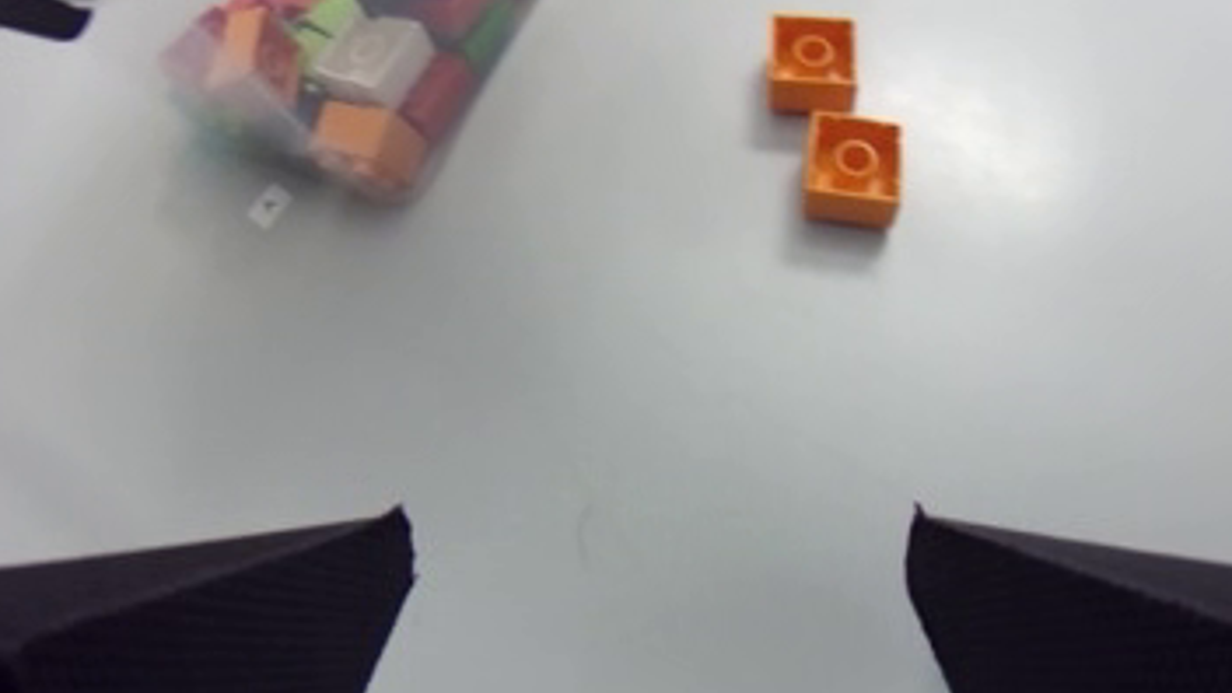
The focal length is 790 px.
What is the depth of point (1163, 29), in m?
0.282
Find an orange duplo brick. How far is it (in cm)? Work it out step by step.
Pixel: (848, 141)
Edges: (808, 165), (902, 175)
Apparent size = √((902 - 808)² + (175 - 165)²) = 95 px
Physical size ≈ 3.3 cm
Distance from the camera = focal length × physical size / apparent size = 790 × 3.3 / 95 = 27.4 cm
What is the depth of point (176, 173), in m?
0.318
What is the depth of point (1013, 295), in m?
0.253
